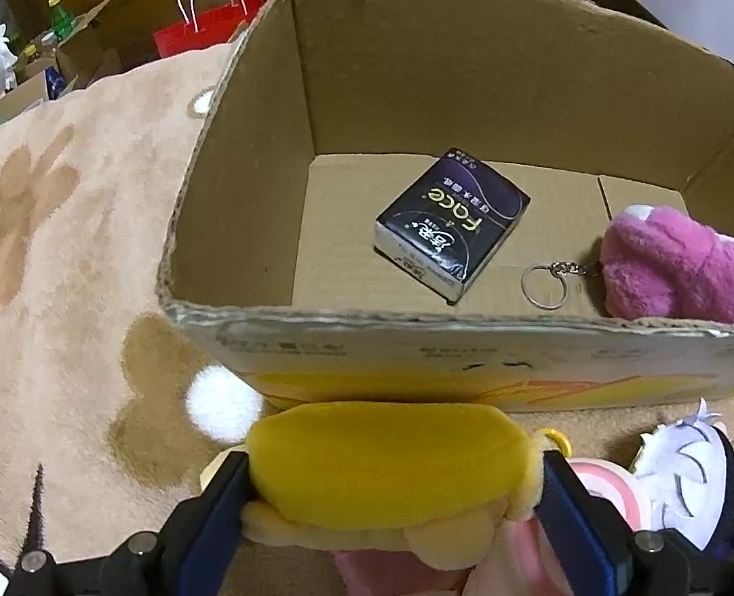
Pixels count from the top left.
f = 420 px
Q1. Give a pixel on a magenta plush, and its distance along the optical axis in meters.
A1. (713, 272), 0.118m

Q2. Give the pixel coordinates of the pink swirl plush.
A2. (536, 594)

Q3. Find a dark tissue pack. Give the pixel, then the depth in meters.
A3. (452, 221), 0.174m

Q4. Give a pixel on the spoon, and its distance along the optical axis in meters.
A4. not found

